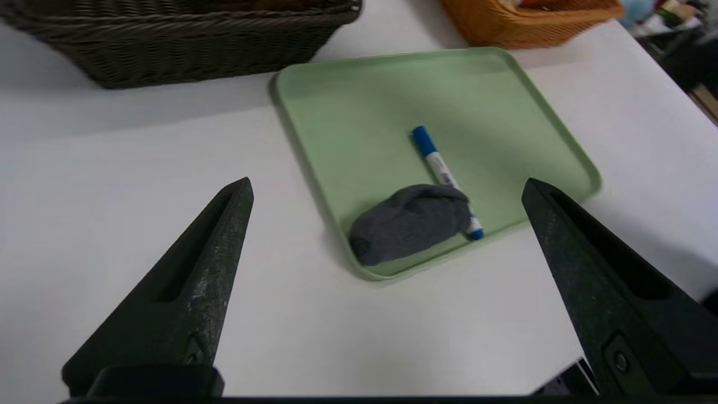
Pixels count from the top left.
The grey cloth at pixel 417,219 is approximately fifty-seven millimetres in width.
From where the picture was taken, the dark basket is about two hundred ninety-four millimetres away.
The length of the grey cloth at pixel 417,219 is about one hundred twenty-one millimetres.
The estimated depth of the marker from the camera is three hundred seventy-eight millimetres.
